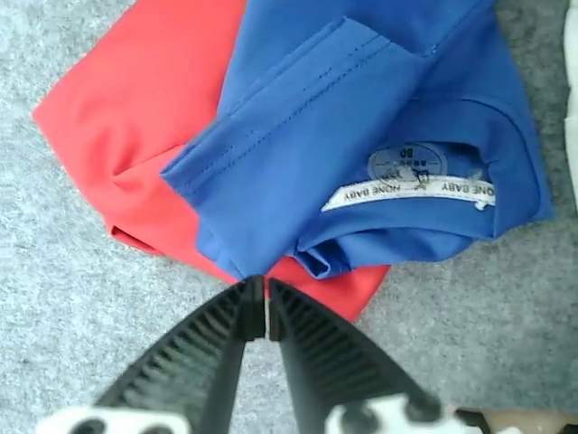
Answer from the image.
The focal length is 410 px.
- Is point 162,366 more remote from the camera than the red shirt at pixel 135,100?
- No.
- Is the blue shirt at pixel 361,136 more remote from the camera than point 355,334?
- Yes.
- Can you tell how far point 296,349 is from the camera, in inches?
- About 3.9 in.
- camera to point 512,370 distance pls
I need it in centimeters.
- It's about 21.4 cm away.
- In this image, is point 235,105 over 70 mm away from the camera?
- Yes.
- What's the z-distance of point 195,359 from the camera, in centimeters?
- Estimated at 9.2 cm.
